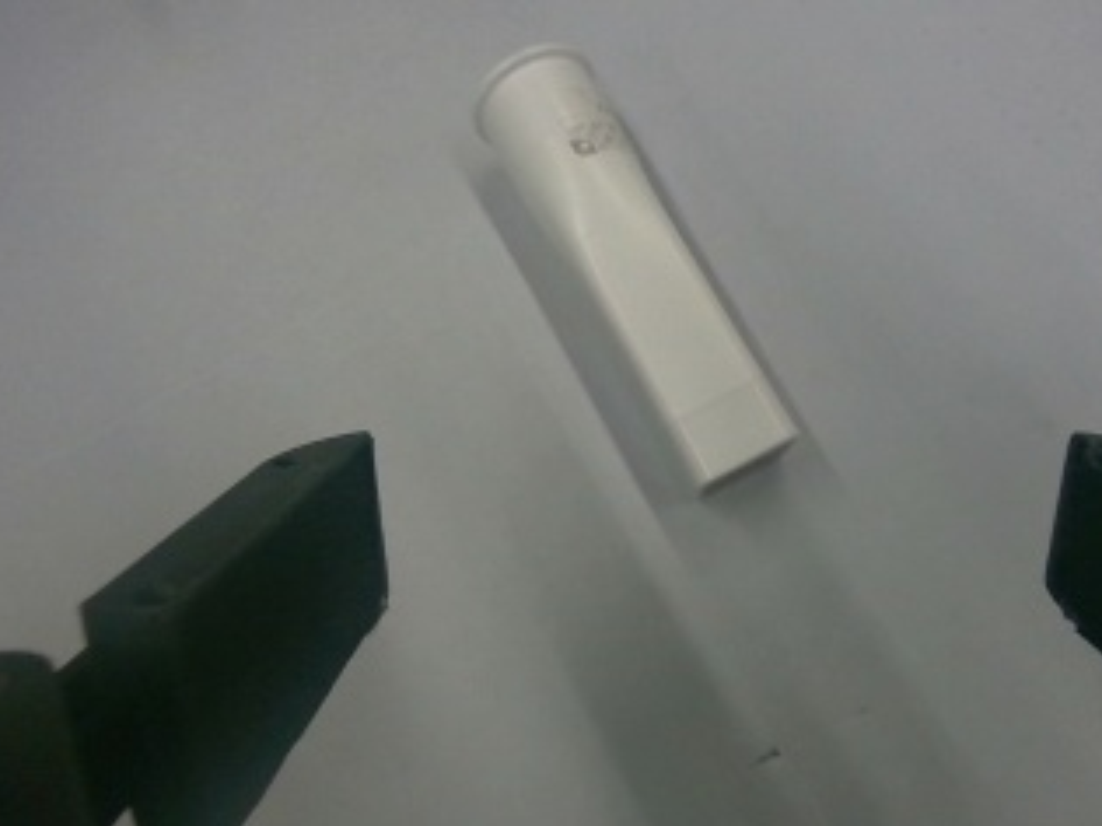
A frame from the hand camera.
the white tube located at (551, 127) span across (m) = 0.020
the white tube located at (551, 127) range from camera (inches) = 5.9
